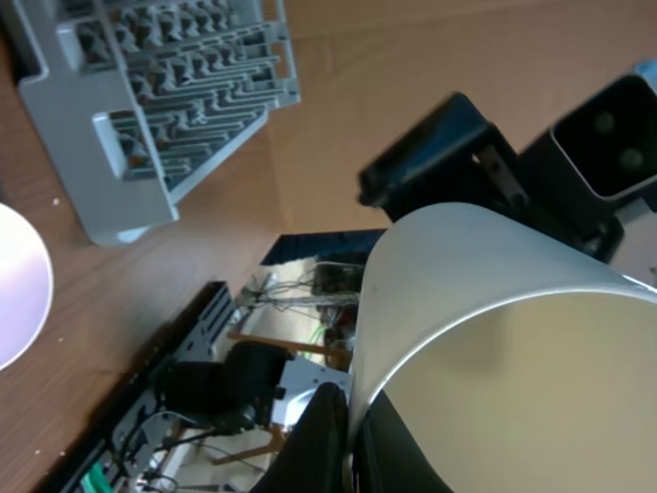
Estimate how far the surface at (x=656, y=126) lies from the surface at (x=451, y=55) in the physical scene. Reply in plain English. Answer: The Euclidean distance from the surface at (x=451, y=55) to the surface at (x=656, y=126) measures 74.1cm.
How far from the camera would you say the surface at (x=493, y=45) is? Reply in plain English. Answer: The camera is separated from the surface at (x=493, y=45) by 80.7cm.
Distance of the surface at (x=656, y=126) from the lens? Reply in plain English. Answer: The photo places the surface at (x=656, y=126) at a depth of 16.3cm.
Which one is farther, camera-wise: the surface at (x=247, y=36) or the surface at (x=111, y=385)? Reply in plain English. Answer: Of the surface at (x=247, y=36) and the surface at (x=111, y=385), the one with the larger depth is the surface at (x=247, y=36).
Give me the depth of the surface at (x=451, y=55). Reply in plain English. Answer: The camera is separated from the surface at (x=451, y=55) by 82.6cm.
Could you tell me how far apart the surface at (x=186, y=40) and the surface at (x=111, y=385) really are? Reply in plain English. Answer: Measured point to point, the surface at (x=186, y=40) and the surface at (x=111, y=385) are 44.4cm apart.
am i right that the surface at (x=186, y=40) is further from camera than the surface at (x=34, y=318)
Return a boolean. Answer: True
